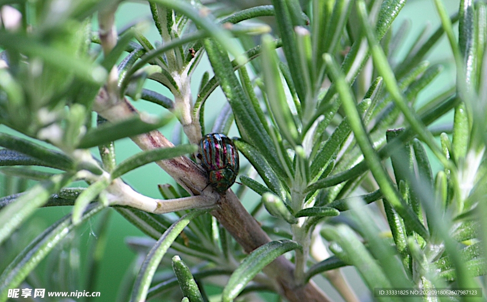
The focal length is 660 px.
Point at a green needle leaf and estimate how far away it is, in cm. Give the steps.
Position in the image: (370, 150)
Opposite edges: (324, 56), (424, 238)
Apparent span = √((424 − 324)² + (238 − 56)²) = 208 px
True span ≈ 2.2 cm
Depth = focal length × true span ÷ apparent span = 660 × 2.2 ÷ 208 = 7.0 cm
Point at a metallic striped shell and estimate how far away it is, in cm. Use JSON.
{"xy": [219, 160], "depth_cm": 8.7}
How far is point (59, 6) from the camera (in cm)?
6.1
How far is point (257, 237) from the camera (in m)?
0.10
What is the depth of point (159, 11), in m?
0.09
